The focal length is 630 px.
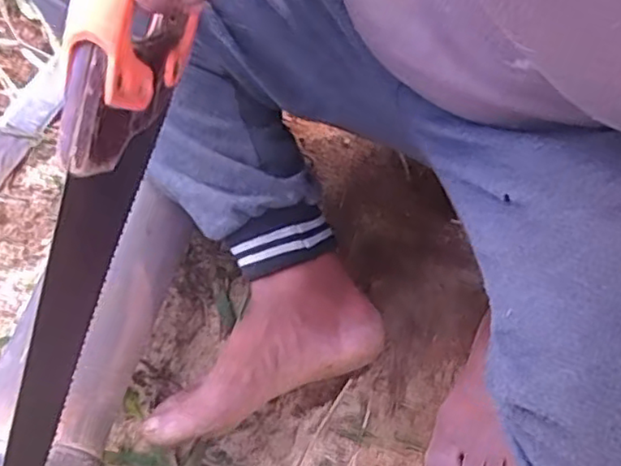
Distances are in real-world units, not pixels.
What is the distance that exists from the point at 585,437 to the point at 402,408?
0.396 metres

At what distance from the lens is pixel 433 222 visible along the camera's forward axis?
0.644m

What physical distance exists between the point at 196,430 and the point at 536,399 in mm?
355

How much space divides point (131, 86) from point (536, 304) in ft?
0.764

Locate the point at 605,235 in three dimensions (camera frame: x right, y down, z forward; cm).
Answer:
(11.0, 0.2, 23.3)

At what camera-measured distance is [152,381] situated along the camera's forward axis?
60.0 centimetres

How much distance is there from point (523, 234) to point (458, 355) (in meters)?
0.342

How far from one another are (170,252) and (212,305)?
3.51 inches

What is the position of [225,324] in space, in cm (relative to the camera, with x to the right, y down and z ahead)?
(-8.1, 9.0, 60.8)

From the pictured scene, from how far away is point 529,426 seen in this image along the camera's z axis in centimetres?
22.6

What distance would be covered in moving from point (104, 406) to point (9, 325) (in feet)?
0.641

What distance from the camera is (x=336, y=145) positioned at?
69.0 cm

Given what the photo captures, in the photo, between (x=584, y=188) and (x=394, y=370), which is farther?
(x=394, y=370)

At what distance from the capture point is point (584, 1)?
20.3 centimetres

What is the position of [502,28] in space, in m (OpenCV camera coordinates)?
(0.077, -0.079, 0.259)

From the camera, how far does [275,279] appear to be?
528 mm

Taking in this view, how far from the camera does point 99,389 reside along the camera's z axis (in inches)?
19.34

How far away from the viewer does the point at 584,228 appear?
243mm

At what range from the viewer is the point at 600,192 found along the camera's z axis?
255 mm
